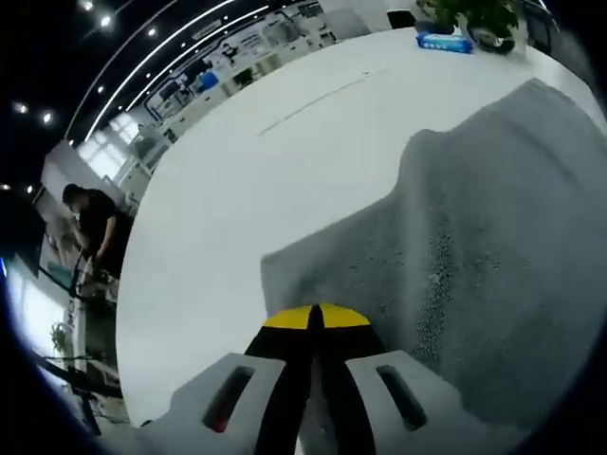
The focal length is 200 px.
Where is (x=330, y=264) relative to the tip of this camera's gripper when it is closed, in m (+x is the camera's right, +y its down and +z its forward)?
(0.015, -0.022, 0.005)

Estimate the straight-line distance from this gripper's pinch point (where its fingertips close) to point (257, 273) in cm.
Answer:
5.5

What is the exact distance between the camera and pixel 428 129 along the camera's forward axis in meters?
0.168

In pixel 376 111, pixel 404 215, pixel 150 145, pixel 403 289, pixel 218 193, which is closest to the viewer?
pixel 403 289

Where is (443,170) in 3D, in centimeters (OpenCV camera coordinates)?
(11.0, -4.3, 13.8)

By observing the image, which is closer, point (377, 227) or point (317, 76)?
point (377, 227)

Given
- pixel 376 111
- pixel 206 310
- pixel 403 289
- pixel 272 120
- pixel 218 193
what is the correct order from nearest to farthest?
pixel 403 289 < pixel 206 310 < pixel 376 111 < pixel 218 193 < pixel 272 120

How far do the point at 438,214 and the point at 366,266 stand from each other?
0.065 meters

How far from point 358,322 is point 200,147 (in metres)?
0.532

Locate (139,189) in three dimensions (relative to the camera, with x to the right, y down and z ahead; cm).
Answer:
(-223.7, -42.6, 189.5)

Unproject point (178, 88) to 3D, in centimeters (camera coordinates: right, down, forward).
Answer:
(-347.2, -349.3, 354.3)

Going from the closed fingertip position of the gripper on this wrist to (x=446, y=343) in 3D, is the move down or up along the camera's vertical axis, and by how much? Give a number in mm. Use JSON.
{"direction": "down", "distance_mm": 19}

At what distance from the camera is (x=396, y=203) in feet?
0.455

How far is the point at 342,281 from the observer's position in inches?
4.80

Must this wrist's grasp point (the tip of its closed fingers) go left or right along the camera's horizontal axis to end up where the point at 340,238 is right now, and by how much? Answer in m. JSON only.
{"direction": "right", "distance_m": 0.023}

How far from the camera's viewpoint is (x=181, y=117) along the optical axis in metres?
1.781

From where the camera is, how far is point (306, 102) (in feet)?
1.028

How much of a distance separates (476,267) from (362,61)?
0.518m

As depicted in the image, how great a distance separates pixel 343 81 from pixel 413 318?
40.1 cm

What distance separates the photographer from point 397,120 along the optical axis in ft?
0.638

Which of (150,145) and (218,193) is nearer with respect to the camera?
(218,193)

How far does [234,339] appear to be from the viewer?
0.133m

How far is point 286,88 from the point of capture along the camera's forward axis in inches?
16.68

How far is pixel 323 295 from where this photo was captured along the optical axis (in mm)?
120

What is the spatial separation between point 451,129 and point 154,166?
266.0 centimetres

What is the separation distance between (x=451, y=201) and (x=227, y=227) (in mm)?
216
